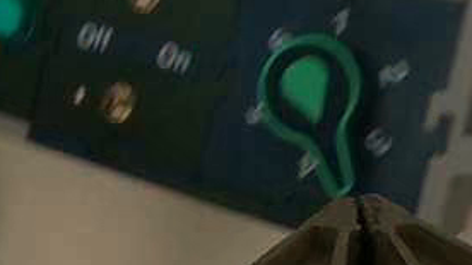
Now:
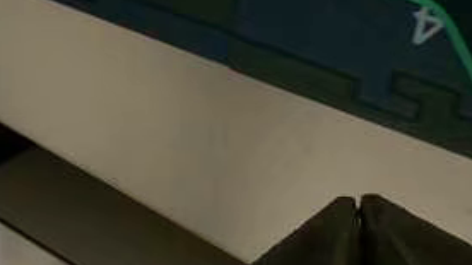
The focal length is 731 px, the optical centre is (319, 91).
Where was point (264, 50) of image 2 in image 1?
[216, 186]
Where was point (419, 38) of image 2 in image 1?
[302, 175]
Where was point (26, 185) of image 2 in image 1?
out of view
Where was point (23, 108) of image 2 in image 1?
out of view
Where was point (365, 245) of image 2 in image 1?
on the gripper
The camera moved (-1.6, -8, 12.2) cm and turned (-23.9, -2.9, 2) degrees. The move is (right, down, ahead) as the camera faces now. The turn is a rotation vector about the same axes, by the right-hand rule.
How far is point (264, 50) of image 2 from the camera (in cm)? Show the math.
Match in image 1: (216, 186)
Lens distortion: small
Without the rotation = (216, 186) rotated by (23.9, 2.9, -2) degrees = (249, -122)
Shift in y = -122 - 50 = -172 px
Pixels from centre = -122 - 91 = -213 px
Depth = (focal length * move down - pixels from centre * move ahead) / shift = (731 * (-8) - (-213) * 12.2) / (-172) = (-5848 - (-2598.6)) / (-172) = -3249.4 / (-172) = 18.9 cm
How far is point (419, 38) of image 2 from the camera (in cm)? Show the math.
Match in image 1: (302, 175)
Lens distortion: small
Without the rotation = (302, 175) rotated by (23.9, 2.9, -2) degrees = (337, -137)
Shift in y = -137 - 38 = -175 px
Pixels from centre = -137 - 91 = -228 px
Depth = (focal length * move down - pixels from centre * move ahead) / shift = (731 * (-8) - (-228) * 12.2) / (-175) = (-5848 - (-2781.6)) / (-175) = -3066.4 / (-175) = 17.5 cm
